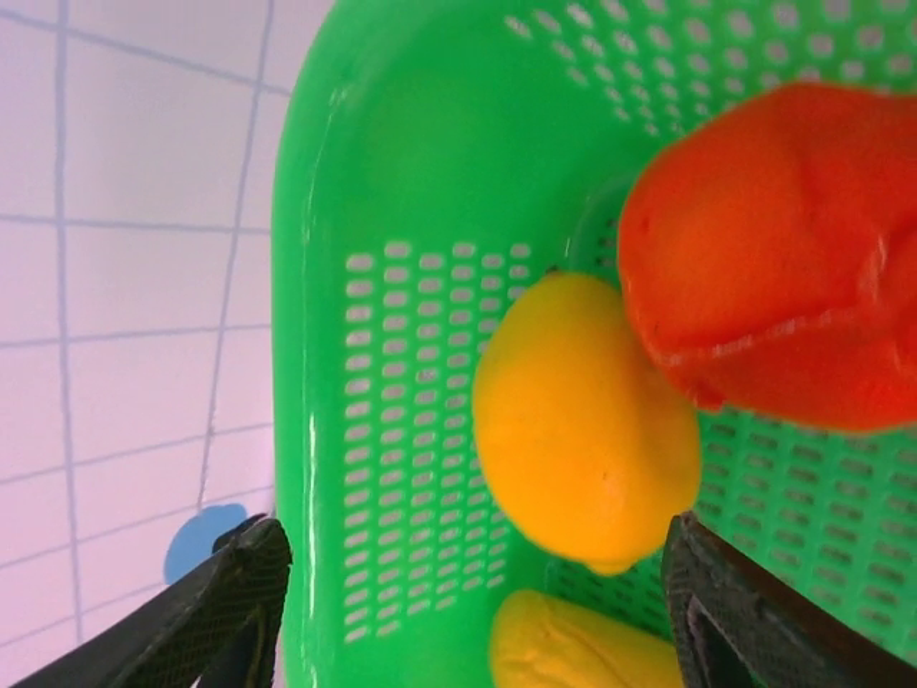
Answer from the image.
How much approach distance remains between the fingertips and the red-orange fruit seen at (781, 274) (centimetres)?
2 cm
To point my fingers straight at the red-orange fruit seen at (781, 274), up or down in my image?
up
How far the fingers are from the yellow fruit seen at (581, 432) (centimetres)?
5 cm
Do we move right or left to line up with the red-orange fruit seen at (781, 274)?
right
